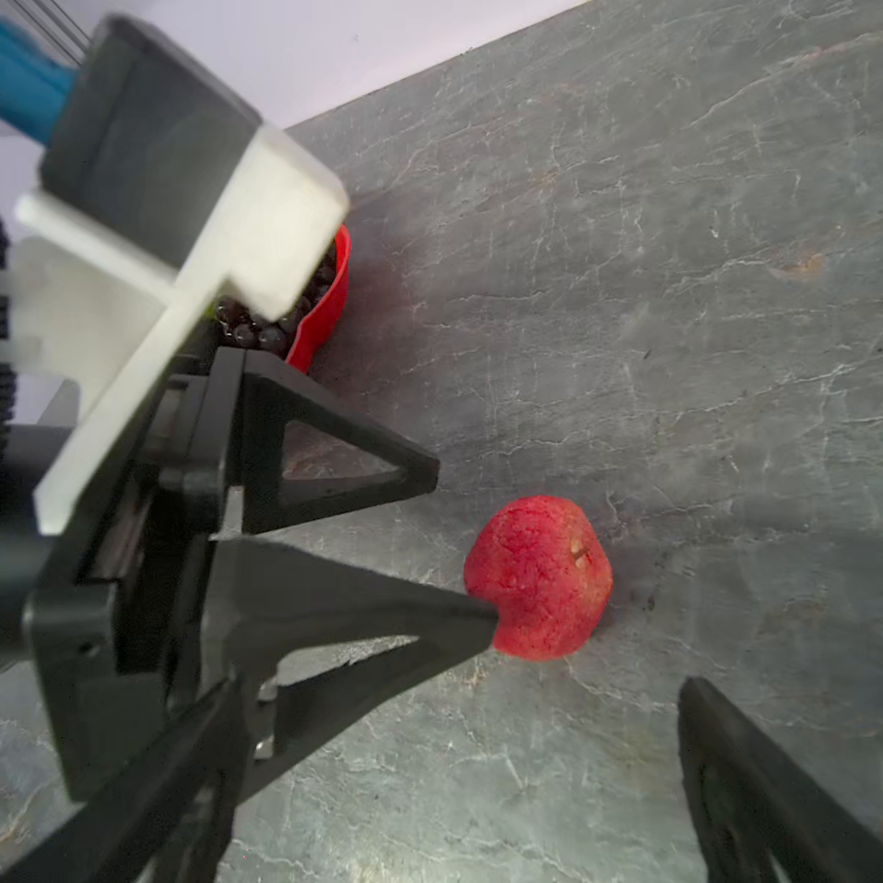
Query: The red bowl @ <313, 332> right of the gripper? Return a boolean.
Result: False
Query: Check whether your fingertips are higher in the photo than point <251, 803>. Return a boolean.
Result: True
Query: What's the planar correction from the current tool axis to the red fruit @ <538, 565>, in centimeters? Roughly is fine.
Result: Right 3cm / down 3cm
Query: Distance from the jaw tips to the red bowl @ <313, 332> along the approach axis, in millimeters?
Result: 272mm
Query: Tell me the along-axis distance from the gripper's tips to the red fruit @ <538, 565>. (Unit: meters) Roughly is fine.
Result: 0.07m
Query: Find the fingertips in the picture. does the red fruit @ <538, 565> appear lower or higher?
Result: Higher
